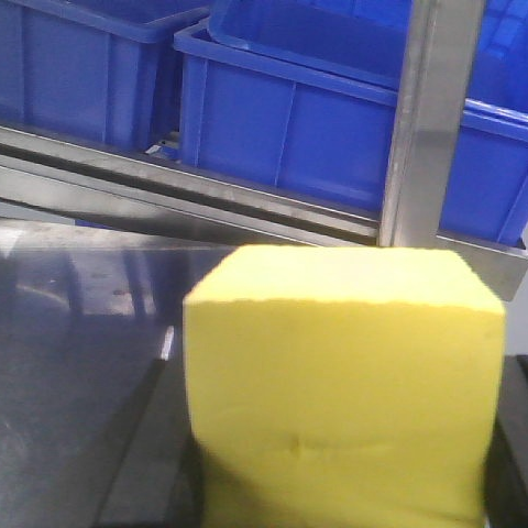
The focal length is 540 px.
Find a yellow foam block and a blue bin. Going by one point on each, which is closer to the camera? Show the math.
Yellow foam block: pixel (344, 363), depth ≈ 8.1 cm
Blue bin: pixel (83, 68), depth ≈ 61.8 cm
Depths: 8.1 < 61.8
Answer: yellow foam block
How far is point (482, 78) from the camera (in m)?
0.873
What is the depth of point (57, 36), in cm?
60.4
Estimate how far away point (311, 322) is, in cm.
8.0
